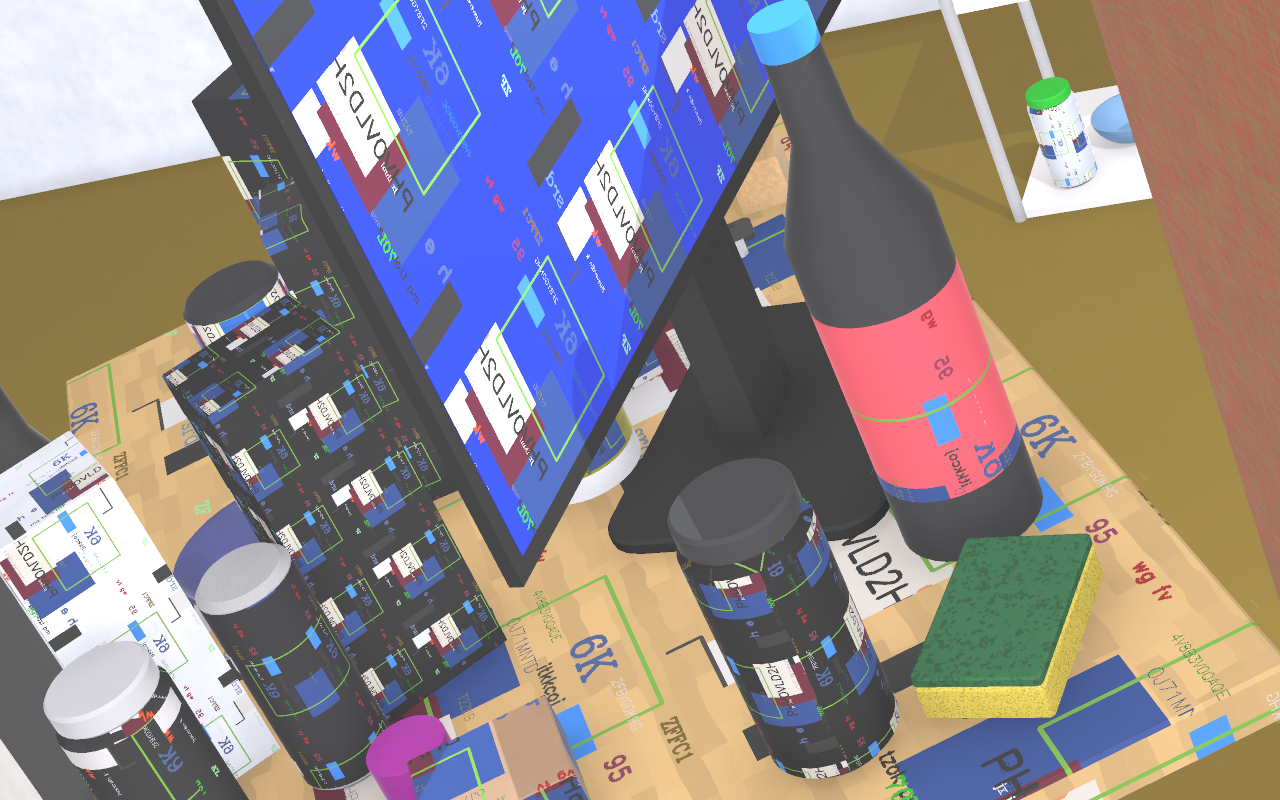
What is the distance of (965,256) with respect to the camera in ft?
10.63

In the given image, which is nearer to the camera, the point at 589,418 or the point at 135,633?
the point at 589,418

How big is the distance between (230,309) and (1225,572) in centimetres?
136.1

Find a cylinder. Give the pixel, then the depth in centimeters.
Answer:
[401, 750], 126.2 centimeters

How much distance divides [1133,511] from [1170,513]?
1.47 meters

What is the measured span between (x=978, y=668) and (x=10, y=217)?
12.364 ft

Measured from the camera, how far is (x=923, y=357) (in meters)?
1.18

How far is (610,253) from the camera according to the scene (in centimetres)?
123.2

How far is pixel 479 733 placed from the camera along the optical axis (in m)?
1.24

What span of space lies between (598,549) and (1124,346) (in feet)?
5.51

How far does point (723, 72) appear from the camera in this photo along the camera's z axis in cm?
136.2

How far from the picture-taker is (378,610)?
1297 mm

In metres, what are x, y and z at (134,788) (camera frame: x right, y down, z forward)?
(-0.252, 0.194, 1.228)

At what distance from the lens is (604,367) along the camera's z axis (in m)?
1.22

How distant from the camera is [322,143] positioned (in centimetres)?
102.7

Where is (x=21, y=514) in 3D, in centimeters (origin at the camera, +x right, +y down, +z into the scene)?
(-31.4, 5.8, 124.8)

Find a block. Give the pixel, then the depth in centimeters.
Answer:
[766,178], 161.4 centimeters

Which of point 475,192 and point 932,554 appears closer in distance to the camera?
point 475,192

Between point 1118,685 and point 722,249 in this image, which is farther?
point 722,249
